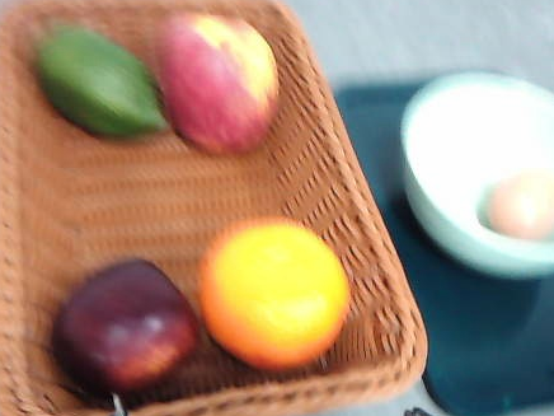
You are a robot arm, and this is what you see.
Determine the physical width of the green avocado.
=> Roughly 5.3 centimeters
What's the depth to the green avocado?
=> Roughly 34.3 centimeters
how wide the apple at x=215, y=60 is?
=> Roughly 7.2 centimeters
